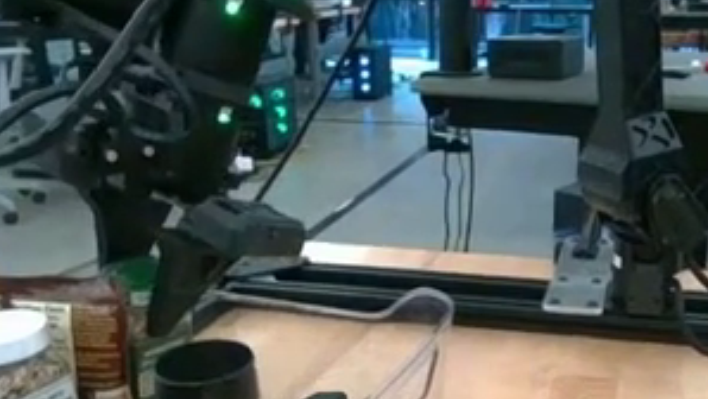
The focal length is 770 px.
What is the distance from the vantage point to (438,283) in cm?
70.3

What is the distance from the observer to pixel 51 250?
3.565 meters

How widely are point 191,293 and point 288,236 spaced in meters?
0.077

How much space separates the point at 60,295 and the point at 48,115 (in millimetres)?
101

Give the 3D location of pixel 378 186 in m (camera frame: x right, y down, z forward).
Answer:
(0.144, -0.063, 4.122)

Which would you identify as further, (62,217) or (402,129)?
(402,129)

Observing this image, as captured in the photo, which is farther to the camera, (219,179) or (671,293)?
(671,293)

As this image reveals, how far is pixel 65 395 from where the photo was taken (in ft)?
1.428

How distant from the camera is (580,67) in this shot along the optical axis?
107.6 cm

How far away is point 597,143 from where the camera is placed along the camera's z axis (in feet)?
1.868

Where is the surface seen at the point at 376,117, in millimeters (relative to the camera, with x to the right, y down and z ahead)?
(180, -566, 5557)

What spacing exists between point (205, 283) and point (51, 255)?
3.248 metres

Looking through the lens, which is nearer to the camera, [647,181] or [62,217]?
[647,181]

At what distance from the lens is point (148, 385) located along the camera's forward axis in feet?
1.593

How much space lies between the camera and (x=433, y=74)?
1130 mm

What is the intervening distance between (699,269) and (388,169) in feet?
12.464

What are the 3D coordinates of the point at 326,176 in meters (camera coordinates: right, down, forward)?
(-0.128, -0.114, 4.290)

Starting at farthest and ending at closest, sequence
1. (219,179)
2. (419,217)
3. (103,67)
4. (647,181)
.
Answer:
(419,217)
(647,181)
(219,179)
(103,67)

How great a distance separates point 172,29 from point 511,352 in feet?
1.102

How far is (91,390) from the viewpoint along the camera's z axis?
454 millimetres

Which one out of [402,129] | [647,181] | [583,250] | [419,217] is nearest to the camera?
[647,181]

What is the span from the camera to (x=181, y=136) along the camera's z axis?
44.2cm

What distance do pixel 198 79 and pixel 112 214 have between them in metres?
0.097
